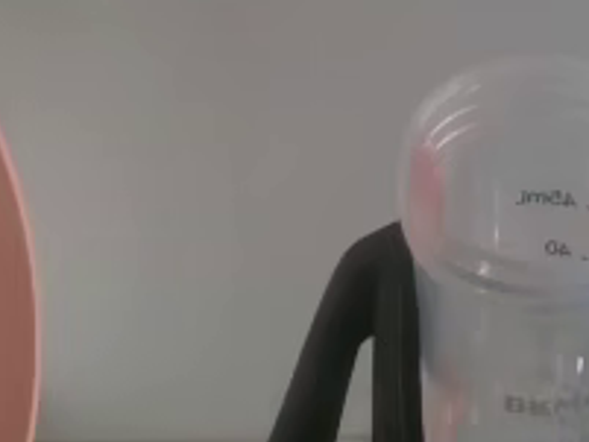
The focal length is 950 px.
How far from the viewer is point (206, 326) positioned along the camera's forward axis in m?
0.367

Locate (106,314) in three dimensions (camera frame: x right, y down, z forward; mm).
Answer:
(-68, 36, 371)

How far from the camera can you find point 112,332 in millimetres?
375

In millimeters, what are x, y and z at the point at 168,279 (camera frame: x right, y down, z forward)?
(-44, 22, 357)

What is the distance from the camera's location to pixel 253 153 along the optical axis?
322 millimetres

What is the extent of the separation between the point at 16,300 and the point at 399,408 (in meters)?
0.185

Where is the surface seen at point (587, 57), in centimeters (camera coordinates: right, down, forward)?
(8.9, -5.0, 28.4)

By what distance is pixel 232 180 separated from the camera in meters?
0.328

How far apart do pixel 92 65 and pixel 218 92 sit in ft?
0.127

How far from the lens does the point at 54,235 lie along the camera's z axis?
1.158 ft

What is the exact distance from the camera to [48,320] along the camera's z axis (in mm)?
377

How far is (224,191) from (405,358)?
9.09 inches

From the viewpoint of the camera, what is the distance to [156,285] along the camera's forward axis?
0.359 meters

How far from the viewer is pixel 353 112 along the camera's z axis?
0.308 m

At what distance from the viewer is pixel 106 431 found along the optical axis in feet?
1.336

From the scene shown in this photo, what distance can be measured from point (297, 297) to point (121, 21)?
0.114 m
